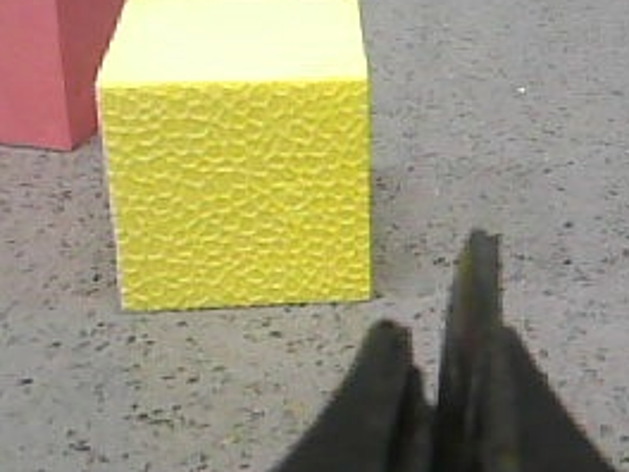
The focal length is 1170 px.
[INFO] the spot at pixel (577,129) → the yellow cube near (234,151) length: 15 cm
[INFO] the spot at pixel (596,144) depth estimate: 36 cm
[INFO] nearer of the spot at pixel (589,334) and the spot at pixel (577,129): the spot at pixel (589,334)
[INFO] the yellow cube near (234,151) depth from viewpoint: 27 cm
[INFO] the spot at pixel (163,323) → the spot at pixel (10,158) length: 11 cm
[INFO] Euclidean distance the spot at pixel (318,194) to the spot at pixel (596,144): 13 cm
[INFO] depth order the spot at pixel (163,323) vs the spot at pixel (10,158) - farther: the spot at pixel (10,158)
